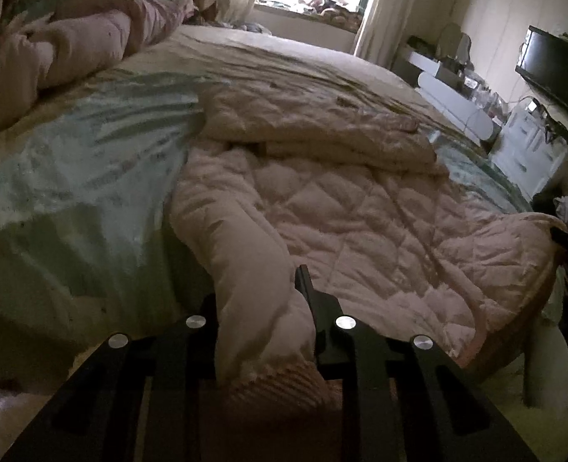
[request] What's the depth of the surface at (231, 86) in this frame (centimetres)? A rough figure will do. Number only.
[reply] 42
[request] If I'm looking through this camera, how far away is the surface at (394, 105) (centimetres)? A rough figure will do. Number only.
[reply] 80
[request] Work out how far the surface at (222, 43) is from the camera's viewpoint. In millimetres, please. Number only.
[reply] 962
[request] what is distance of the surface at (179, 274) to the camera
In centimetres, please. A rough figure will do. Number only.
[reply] 22
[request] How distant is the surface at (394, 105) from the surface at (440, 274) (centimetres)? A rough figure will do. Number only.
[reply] 76
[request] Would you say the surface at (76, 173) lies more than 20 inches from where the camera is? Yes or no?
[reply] No.
